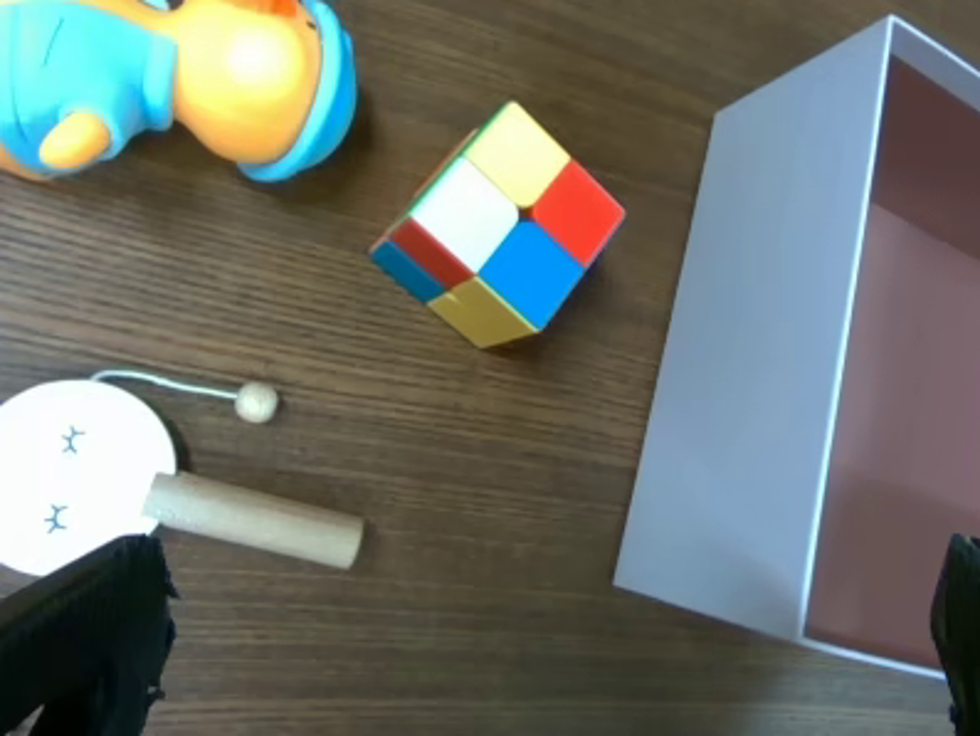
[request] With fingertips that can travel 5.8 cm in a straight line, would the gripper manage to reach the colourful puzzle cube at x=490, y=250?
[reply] No.
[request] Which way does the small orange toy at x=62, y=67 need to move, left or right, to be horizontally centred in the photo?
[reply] right
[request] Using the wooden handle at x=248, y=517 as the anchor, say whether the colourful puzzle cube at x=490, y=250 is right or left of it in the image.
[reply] right
